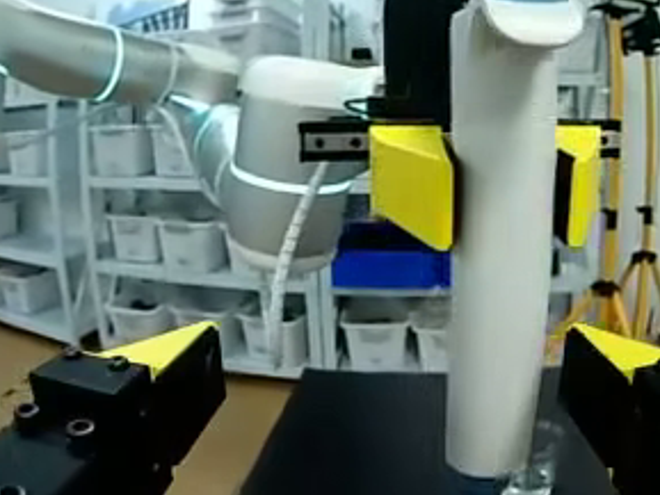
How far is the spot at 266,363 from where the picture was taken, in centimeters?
It's 216 centimeters away.

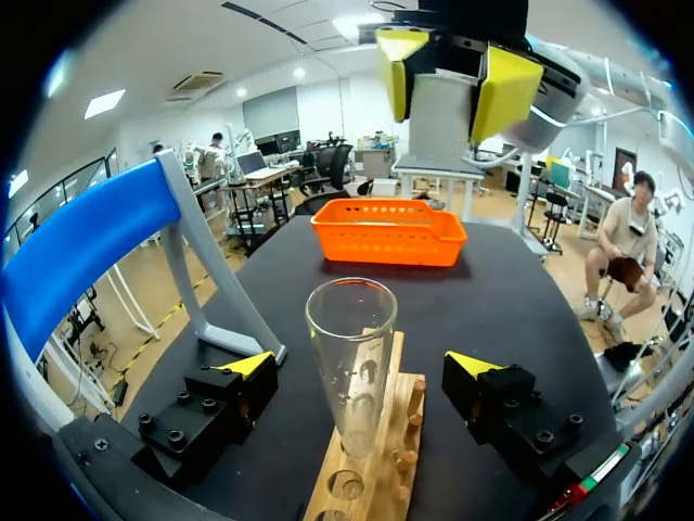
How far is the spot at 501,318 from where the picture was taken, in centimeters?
It's 30 centimeters away.

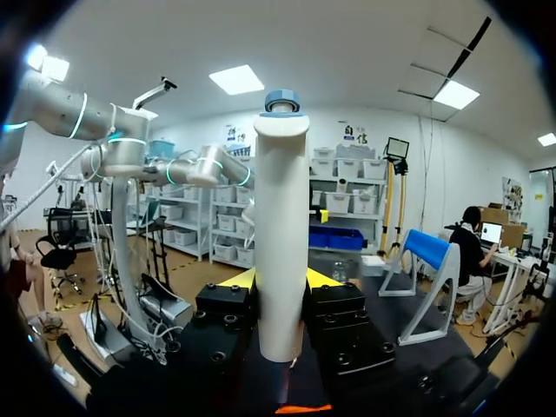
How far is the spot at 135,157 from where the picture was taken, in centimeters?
It's 35 centimeters away.

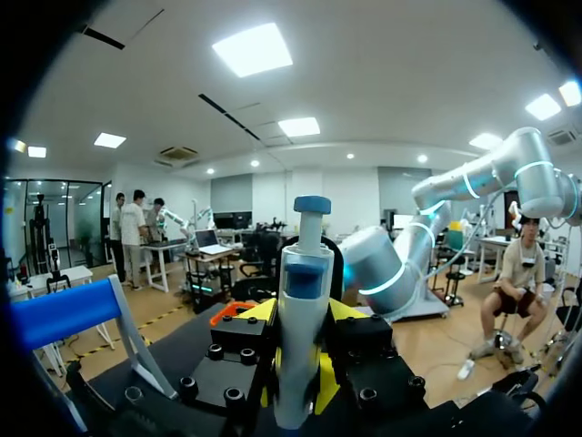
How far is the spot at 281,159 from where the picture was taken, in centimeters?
It's 446 centimeters away.

